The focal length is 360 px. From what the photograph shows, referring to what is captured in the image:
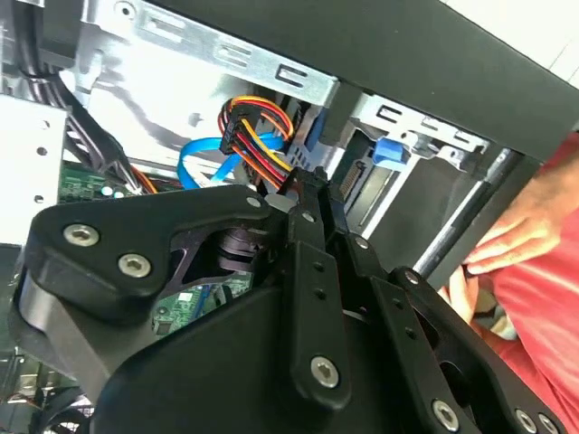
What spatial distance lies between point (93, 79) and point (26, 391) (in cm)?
32.5

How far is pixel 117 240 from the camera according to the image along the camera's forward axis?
73mm

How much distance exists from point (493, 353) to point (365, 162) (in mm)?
107

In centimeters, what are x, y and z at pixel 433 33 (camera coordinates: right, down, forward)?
(5.4, -6.7, 13.1)

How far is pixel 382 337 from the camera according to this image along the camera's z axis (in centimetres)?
8.3

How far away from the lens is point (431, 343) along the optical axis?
0.103m

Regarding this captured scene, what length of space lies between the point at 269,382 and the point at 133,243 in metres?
0.039

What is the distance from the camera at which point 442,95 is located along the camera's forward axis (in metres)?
0.147

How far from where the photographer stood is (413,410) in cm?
6.4

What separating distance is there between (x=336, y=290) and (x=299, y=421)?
3.3 centimetres

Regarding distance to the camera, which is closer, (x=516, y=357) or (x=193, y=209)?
(x=193, y=209)

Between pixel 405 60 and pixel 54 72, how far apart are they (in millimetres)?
133

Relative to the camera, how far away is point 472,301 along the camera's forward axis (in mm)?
519

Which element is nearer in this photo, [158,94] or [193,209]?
[193,209]

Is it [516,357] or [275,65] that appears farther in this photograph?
[516,357]

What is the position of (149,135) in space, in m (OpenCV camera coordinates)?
(-0.114, -0.066, 0.295)

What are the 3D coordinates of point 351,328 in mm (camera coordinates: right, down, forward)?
(15, 27, 86)

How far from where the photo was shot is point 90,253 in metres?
0.067

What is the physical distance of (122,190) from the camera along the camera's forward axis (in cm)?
29.3

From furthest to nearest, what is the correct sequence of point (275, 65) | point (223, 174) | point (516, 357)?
point (516, 357)
point (223, 174)
point (275, 65)

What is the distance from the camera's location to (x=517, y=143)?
0.175 meters

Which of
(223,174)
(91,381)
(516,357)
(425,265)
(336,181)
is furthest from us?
(516,357)

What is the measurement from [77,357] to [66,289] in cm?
1.2
